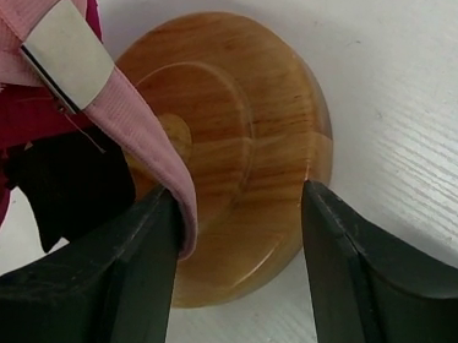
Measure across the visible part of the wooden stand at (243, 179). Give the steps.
Physical span ~ 13.9 cm
Edges: (205, 14), (267, 281)
Span in the image = sqrt((267 - 205)**2 + (281 - 14)**2) = 274 px
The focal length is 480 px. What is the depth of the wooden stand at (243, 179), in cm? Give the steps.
Distance = focal length * physical span / span in the image = 480 * 13.9 / 274 = 24.4 cm
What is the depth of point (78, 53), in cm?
10.9
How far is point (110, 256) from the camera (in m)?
0.09
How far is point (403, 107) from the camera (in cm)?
21.5
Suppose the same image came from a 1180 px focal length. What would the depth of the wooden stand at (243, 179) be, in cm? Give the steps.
Distance = focal length * physical span / span in the image = 1180 * 13.9 / 274 = 59.9 cm
